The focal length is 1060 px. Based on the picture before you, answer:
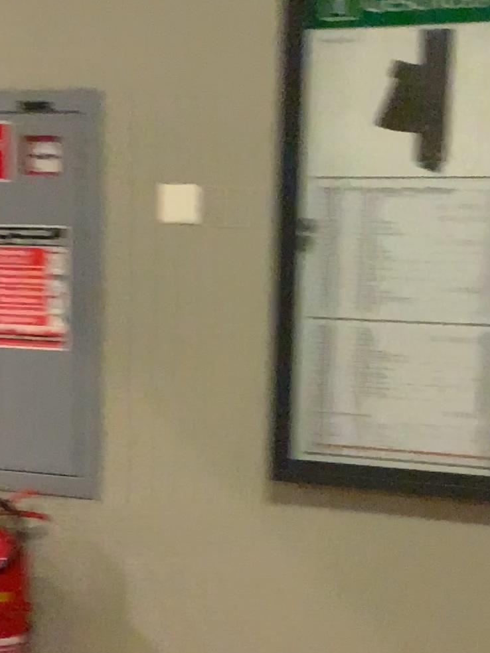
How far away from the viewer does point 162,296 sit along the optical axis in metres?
2.43

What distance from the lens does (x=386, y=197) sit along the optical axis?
226cm

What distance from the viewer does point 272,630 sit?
2.41 meters

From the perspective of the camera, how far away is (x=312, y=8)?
2261mm

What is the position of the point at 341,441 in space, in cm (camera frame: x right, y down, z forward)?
(21, 25, 233)

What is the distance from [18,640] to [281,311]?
41.1 inches

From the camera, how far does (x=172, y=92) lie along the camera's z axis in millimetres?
2386

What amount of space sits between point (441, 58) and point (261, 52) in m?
0.39

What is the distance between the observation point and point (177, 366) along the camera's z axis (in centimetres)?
243

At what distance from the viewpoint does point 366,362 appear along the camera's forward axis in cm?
231

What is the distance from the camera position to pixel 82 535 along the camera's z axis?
2524 mm

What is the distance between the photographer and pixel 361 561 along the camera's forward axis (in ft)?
7.69

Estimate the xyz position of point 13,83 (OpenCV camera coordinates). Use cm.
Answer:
(-54, -56, 246)

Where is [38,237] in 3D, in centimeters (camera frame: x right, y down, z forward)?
(-49, -21, 249)
